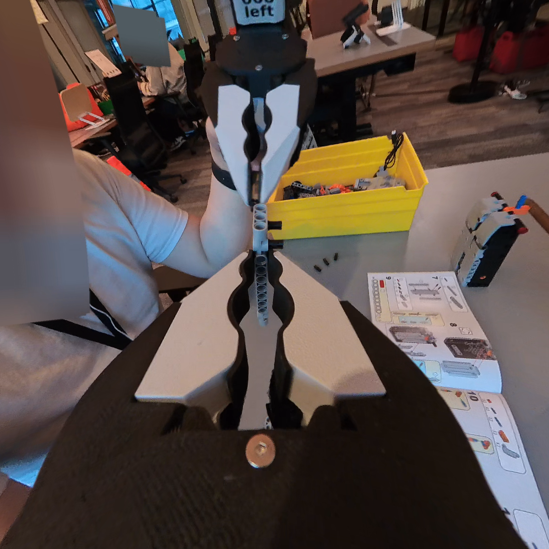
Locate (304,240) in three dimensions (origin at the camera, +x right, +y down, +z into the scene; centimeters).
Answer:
(6.1, -7.0, 53.5)

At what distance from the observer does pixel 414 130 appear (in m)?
2.345

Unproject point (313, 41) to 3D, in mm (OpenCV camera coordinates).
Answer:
(309, -1889, 2068)

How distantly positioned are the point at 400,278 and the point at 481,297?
10.4 cm

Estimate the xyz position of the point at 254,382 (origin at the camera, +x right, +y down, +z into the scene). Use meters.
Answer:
(-0.028, 0.150, 0.350)

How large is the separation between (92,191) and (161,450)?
0.396m

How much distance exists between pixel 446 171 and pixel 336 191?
9.94 inches

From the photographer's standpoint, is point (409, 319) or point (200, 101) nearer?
point (409, 319)

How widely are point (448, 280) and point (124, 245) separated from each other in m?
0.497

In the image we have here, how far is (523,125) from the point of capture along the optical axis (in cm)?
199.6

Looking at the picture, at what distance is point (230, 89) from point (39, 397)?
350mm

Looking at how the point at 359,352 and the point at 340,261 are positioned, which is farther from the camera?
the point at 340,261

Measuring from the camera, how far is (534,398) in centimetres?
27.8

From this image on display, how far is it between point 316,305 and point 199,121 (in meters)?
3.863

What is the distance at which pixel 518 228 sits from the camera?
0.297 m

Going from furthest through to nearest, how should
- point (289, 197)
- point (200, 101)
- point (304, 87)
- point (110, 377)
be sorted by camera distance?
point (200, 101), point (289, 197), point (304, 87), point (110, 377)

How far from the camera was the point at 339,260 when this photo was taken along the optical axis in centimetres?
47.4

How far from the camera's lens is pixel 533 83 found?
7.954ft

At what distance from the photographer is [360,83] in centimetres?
327.9

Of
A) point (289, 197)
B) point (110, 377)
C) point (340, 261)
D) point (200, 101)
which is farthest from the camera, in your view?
point (200, 101)

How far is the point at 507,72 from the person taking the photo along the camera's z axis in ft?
8.866

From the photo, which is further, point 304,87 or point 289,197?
point 289,197

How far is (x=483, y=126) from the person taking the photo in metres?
2.123
